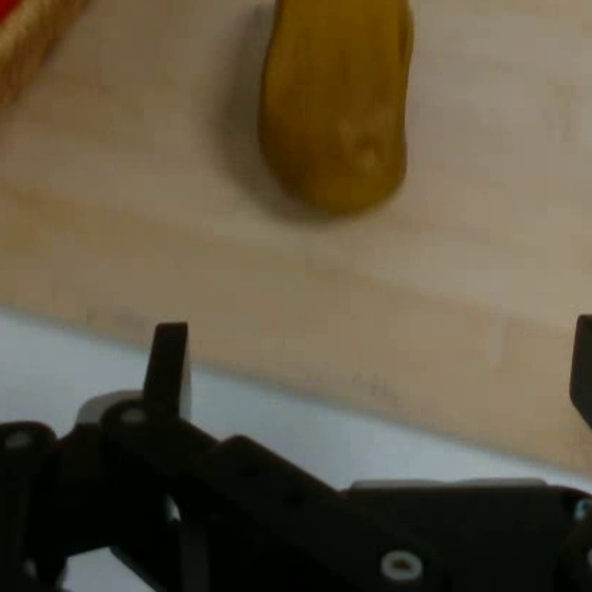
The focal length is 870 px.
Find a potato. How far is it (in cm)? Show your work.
Location: (337, 79)
Edges: (262, 81), (407, 89)
Apparent size = √((407 - 262)² + (89 - 81)²) = 145 px
Real size ≈ 4.9 cm
Distance from the camera = focal length × real size / apparent size = 870 × 4.9 / 145 = 29.4 cm
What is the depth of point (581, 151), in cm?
32.4
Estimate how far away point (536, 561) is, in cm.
10.3
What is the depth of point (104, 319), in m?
0.296
